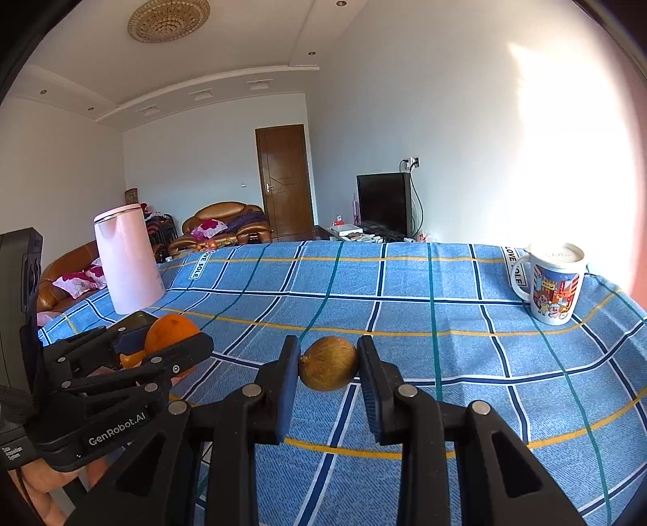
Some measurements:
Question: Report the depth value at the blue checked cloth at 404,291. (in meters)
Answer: 0.36

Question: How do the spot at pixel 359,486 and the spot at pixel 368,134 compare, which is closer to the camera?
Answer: spot at pixel 359,486

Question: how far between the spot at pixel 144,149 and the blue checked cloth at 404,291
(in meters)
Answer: 4.90

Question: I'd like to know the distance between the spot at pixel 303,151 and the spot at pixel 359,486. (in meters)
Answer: 4.69

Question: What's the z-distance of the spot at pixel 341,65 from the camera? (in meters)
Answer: 2.06

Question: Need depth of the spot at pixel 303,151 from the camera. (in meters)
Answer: 4.09

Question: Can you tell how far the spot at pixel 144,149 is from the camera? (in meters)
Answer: 3.08

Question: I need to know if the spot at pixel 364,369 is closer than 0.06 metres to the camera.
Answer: nope

